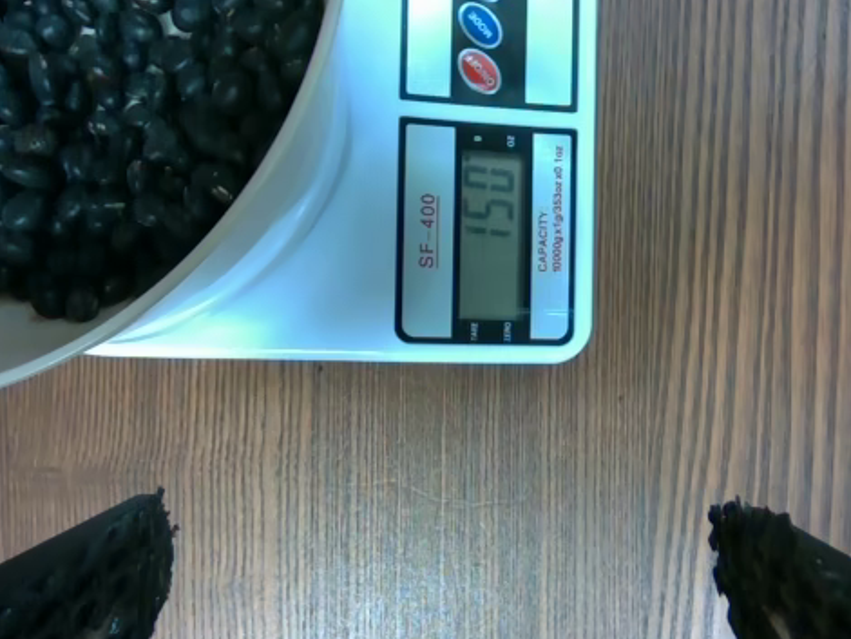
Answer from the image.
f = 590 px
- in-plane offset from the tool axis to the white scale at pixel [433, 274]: Left 0.7 cm, up 0.7 cm.
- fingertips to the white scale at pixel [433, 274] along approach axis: 9.6 cm.
